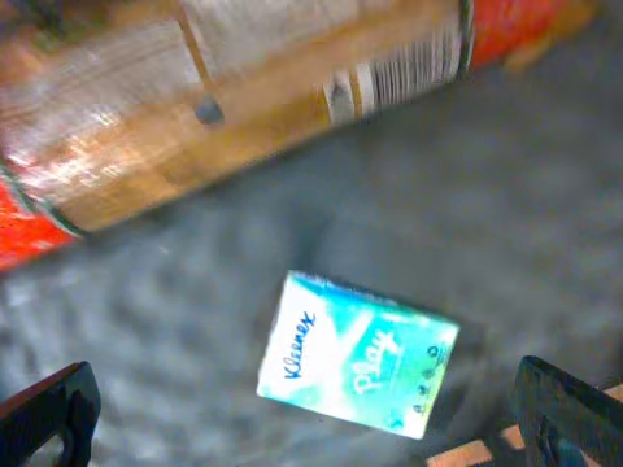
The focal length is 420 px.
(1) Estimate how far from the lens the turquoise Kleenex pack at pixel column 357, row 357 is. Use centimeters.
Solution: About 19.1 centimeters
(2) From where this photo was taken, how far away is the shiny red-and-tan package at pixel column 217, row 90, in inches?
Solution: About 6.0 inches
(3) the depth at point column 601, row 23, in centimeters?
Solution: About 19.3 centimeters
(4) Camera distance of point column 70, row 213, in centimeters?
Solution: About 16.8 centimeters
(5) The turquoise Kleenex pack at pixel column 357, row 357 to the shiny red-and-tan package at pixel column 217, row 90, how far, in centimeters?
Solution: About 12.8 centimeters
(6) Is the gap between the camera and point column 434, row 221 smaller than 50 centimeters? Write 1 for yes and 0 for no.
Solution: 1
